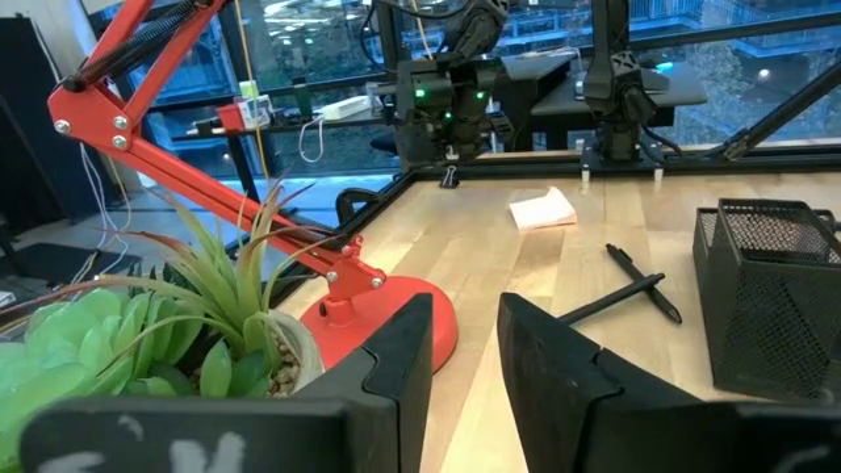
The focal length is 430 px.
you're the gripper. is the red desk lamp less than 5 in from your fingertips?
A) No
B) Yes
A

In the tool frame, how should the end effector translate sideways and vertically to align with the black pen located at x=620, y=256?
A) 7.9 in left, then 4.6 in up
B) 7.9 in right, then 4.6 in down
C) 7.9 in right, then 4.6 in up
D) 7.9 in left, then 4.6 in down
B

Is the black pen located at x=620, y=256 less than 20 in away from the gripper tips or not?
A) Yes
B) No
A

